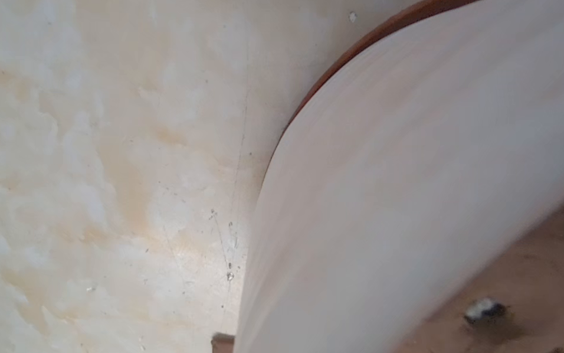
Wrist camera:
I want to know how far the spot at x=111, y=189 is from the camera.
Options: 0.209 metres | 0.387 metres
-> 0.209 metres
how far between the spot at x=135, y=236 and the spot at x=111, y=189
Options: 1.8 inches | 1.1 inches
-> 1.1 inches
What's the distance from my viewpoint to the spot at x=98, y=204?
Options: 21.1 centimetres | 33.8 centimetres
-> 21.1 centimetres
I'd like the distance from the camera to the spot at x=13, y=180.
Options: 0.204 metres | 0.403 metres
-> 0.204 metres
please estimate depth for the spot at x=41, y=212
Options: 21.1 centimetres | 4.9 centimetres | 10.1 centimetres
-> 21.1 centimetres
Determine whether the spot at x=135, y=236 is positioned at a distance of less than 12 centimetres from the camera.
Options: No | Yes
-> No
